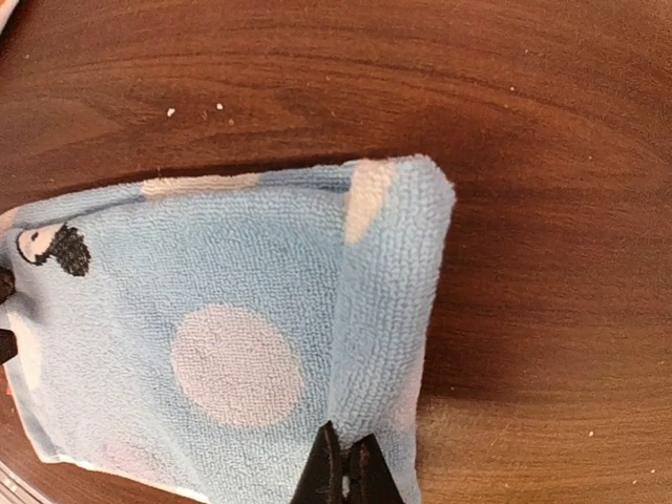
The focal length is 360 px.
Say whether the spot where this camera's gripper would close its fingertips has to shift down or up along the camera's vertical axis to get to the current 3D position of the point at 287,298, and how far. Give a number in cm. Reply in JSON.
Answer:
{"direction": "up", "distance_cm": 3.9}

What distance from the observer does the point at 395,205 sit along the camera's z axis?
3.26 inches

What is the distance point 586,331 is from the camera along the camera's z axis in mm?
106

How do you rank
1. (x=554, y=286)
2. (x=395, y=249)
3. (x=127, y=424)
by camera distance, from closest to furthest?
(x=395, y=249) < (x=554, y=286) < (x=127, y=424)

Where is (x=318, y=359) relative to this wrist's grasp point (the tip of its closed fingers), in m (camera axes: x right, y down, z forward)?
(-0.009, -0.019, 0.020)

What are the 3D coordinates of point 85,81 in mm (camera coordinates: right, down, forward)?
(-119, -78, 123)

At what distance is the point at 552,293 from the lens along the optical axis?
10.7 centimetres

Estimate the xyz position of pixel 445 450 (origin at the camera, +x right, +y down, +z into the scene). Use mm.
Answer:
(40, 77, 117)

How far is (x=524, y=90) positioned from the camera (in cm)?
10.1

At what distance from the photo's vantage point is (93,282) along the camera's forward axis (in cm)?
12.4

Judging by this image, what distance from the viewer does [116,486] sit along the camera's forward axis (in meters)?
0.147

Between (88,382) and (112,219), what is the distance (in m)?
0.081

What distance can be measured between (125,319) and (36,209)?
7.9cm

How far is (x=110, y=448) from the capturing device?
0.133m

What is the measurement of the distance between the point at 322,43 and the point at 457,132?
0.055 meters

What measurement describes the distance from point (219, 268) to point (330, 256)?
39 millimetres

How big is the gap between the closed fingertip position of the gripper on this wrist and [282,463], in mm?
44

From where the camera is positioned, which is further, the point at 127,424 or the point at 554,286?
the point at 127,424

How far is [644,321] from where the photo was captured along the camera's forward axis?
10.2 cm

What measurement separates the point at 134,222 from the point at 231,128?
5.0 centimetres

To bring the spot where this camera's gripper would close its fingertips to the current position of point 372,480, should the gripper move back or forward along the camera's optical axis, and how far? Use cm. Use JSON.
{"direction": "back", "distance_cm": 2.8}

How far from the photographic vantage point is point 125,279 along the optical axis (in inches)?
4.79

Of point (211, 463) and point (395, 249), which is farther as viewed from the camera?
point (211, 463)

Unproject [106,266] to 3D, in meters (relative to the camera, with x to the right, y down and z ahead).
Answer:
(-0.094, 0.007, 0.122)

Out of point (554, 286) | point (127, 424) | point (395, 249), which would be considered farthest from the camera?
point (127, 424)

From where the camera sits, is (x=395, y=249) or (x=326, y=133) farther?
(x=326, y=133)
